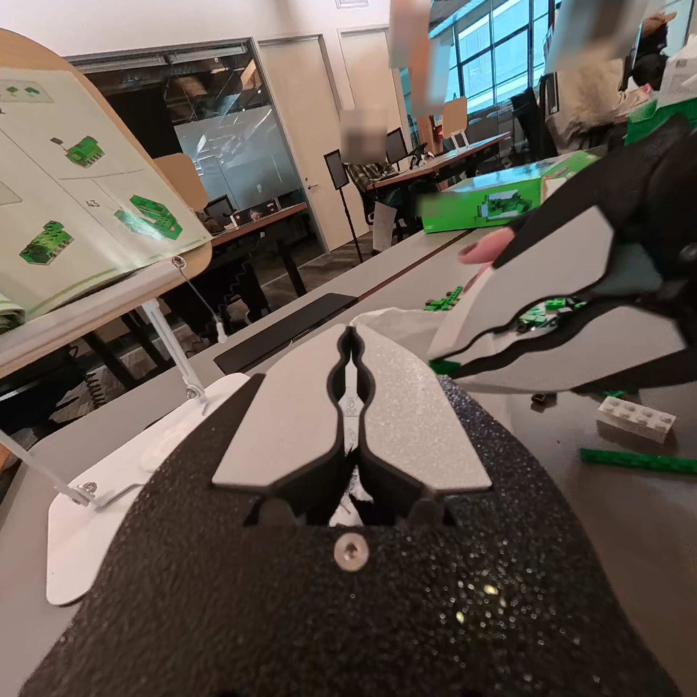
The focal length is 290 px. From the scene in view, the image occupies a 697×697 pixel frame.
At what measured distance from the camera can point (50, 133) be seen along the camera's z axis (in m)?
0.24

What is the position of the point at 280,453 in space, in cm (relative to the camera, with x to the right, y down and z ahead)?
(-1.6, 2.5, 7.0)

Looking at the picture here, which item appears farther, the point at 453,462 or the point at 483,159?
the point at 483,159

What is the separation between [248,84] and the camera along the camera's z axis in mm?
3337

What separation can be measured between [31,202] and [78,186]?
0.04 meters

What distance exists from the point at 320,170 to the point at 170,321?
282.0 centimetres

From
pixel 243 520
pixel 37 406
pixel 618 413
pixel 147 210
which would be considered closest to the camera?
pixel 243 520

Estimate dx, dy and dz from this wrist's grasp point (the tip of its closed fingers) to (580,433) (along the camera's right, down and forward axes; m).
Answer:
(0.152, 0.065, 0.049)

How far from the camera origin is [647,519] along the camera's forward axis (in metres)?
0.15

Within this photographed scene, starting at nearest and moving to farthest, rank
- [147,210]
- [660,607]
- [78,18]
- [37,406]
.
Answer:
1. [660,607]
2. [147,210]
3. [37,406]
4. [78,18]

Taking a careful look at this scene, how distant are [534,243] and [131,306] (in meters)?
0.30

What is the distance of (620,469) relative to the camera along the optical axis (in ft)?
0.55

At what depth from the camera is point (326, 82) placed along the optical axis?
3832mm

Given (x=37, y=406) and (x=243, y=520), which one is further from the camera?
(x=37, y=406)

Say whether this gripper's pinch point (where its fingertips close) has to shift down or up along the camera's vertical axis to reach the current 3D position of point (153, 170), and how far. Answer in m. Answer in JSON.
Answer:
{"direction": "up", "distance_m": 0.178}

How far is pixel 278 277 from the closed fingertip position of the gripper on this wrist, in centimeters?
421.5

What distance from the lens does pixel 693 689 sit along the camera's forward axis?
0.340 feet

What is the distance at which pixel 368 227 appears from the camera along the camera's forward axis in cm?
472.4

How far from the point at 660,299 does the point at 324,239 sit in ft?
14.56

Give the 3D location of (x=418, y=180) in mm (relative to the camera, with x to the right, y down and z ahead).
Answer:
(624, -1492, 2599)

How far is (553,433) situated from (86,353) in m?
4.26

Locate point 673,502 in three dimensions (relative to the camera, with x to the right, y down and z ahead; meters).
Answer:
(0.165, 0.078, 0.148)

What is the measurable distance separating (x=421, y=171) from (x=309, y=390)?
8.826 ft

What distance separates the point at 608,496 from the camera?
159mm

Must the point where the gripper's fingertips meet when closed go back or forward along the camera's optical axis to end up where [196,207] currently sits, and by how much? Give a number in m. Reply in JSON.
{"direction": "forward", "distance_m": 1.284}

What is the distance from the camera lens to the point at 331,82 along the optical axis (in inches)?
151.63
